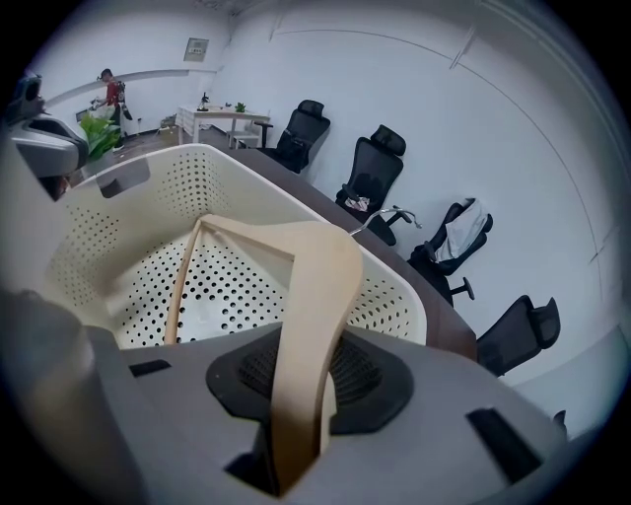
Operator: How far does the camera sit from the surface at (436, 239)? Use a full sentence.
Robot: From where the picture was taken, the surface at (436, 239) is about 1095 mm away.
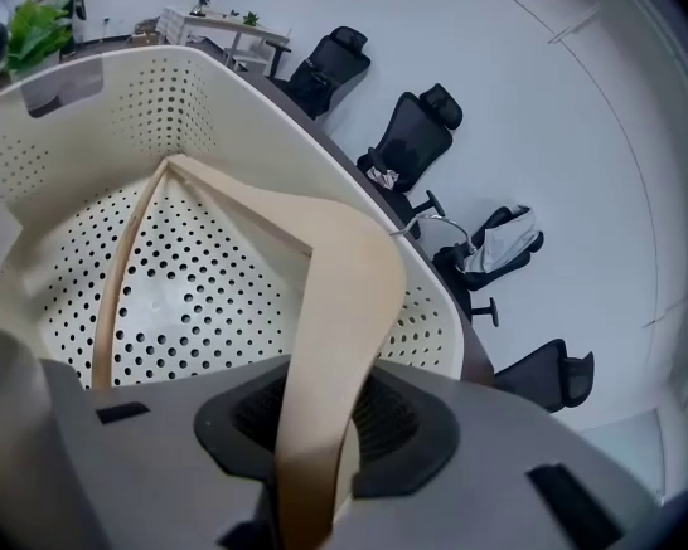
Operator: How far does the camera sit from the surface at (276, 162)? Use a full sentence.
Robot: From where the picture was taken, the surface at (276, 162) is about 123 mm away.
